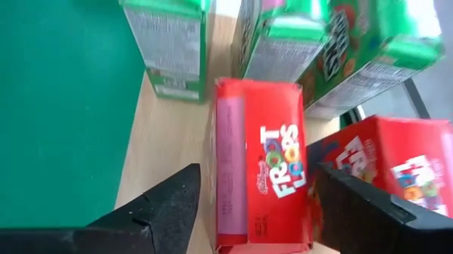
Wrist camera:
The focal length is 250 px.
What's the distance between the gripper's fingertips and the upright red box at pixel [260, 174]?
About 1.4 cm.
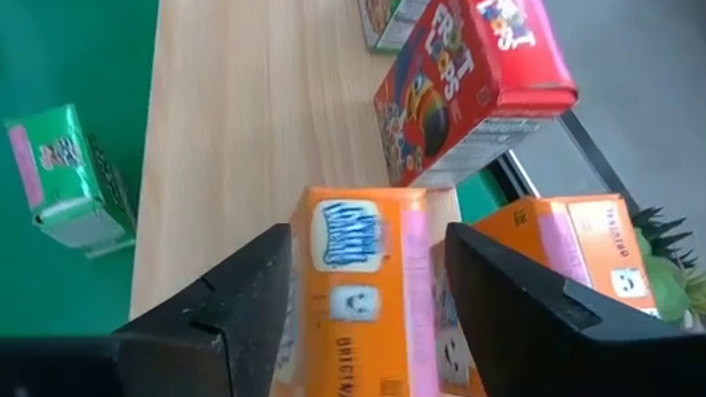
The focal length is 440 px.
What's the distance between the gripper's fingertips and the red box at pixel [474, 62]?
About 11.1 cm.
